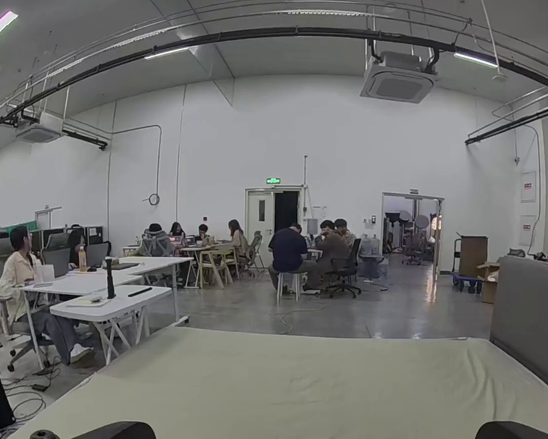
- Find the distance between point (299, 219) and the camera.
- approximately 7.352 metres
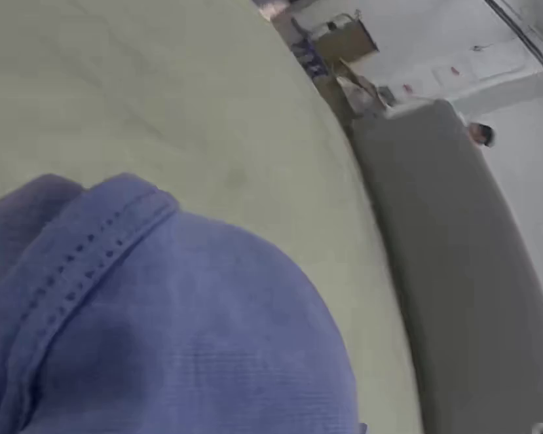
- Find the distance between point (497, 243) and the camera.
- approximately 1.161 metres
